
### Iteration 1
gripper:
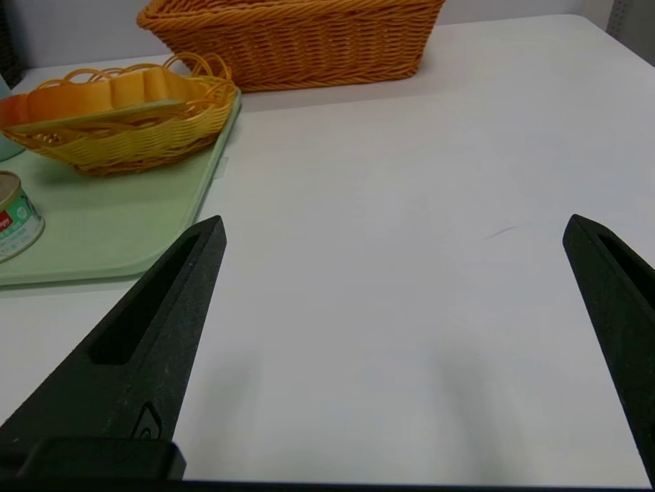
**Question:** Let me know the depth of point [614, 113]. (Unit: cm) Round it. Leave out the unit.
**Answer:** 35

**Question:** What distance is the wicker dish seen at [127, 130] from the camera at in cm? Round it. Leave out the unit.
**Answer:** 32


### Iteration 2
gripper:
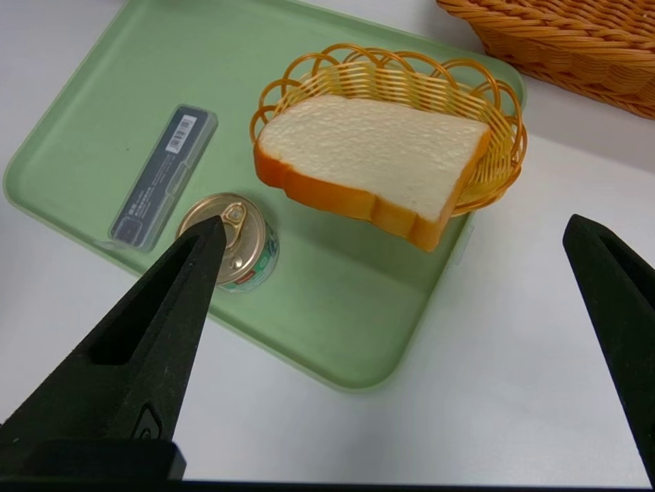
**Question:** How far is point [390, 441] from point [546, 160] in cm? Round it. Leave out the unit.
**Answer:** 22

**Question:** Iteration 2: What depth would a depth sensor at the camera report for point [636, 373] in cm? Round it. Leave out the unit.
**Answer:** 8


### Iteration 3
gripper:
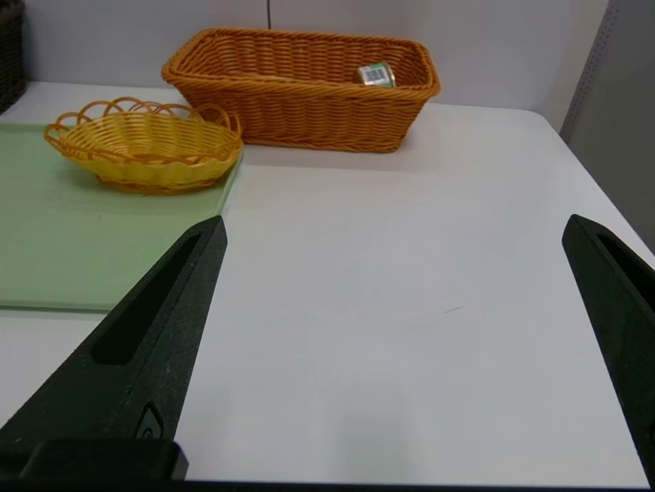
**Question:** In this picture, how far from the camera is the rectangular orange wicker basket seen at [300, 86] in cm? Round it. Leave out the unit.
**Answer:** 44

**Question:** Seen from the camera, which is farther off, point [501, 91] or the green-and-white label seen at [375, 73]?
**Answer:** point [501, 91]

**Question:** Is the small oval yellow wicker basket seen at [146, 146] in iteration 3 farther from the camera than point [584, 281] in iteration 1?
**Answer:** yes

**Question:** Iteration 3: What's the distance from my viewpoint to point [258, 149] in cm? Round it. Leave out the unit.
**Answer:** 52

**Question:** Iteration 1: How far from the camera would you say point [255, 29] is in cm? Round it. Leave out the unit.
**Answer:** 40

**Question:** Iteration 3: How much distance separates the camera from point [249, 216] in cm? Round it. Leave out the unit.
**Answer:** 42

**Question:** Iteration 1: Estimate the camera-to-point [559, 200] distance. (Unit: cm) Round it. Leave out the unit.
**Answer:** 28

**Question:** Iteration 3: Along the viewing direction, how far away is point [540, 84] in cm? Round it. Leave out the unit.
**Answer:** 62

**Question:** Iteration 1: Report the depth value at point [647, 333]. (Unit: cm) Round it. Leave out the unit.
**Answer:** 8

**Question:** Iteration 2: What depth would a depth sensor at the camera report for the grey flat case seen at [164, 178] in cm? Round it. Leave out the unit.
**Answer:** 36

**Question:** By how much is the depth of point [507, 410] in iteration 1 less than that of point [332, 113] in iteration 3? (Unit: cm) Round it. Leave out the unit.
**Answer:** 29

